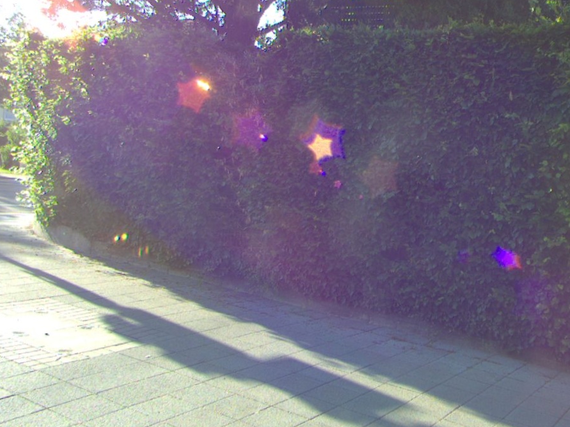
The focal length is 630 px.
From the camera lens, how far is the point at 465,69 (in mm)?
5524

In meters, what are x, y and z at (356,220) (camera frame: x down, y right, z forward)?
(0.07, 0.72, 6.28)

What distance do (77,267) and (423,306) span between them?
4.45 metres

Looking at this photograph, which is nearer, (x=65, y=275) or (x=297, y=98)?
(x=297, y=98)

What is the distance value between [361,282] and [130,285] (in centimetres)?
262

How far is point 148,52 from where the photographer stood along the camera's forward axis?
26.3ft

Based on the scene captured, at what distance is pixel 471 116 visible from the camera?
5.48m

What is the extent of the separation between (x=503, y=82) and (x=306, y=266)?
2.77m

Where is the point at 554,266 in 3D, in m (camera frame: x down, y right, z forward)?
(0.43, 2.28, 5.07)

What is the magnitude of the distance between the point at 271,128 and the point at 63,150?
389 centimetres

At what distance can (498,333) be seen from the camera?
5.44 metres

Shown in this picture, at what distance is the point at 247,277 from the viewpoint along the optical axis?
24.1 feet

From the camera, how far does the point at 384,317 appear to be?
6270 millimetres

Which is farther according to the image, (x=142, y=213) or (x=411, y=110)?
(x=142, y=213)

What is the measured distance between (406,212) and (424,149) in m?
0.63

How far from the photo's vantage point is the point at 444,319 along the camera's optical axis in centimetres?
580

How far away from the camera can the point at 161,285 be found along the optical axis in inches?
295

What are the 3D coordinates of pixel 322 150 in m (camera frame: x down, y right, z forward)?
(-0.62, 0.39, 6.41)

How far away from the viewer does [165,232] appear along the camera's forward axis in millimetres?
8103

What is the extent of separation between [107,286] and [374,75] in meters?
3.61

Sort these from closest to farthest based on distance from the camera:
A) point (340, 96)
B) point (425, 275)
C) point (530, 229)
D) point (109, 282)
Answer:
point (530, 229) → point (425, 275) → point (340, 96) → point (109, 282)

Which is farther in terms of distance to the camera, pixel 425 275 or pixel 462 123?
pixel 425 275

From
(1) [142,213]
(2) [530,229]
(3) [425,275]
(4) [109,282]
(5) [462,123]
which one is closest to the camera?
(2) [530,229]
